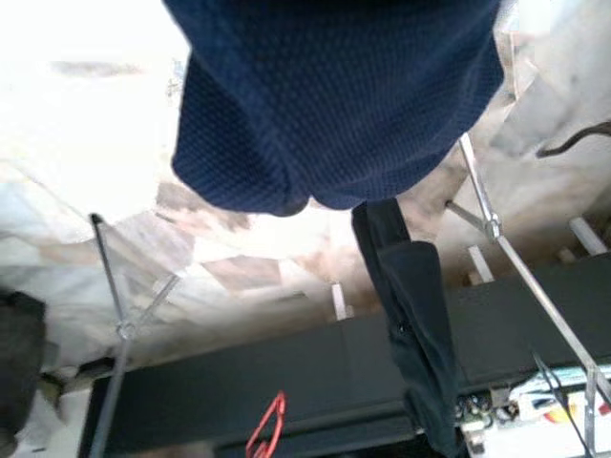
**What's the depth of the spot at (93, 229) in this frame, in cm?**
Looks like 120.8 centimeters.

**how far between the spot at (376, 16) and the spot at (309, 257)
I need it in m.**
It's about 1.453 meters.

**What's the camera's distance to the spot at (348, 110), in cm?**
Around 7.3 centimeters.

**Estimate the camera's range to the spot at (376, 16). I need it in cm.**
6.3 centimeters, roughly.

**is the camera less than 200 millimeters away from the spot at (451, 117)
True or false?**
true

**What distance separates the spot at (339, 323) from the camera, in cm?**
Depth: 147.3 centimeters.

